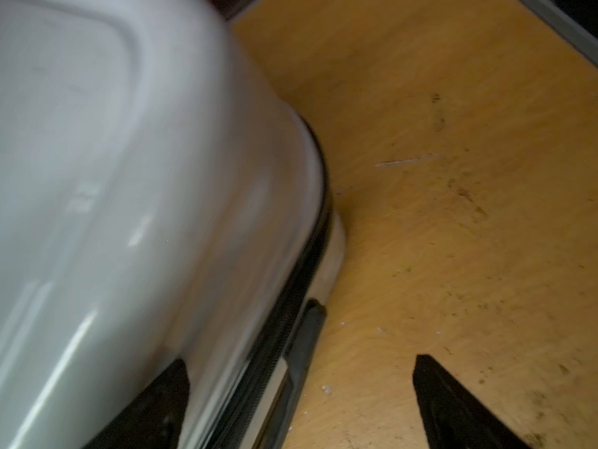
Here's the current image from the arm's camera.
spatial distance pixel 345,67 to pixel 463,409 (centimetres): 34.8
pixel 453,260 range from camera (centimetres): 24.2
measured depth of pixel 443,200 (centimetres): 25.7
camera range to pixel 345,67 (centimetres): 33.0
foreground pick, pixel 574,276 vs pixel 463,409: pixel 463,409
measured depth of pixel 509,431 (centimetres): 6.4
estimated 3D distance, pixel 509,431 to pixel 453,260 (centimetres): 20.0
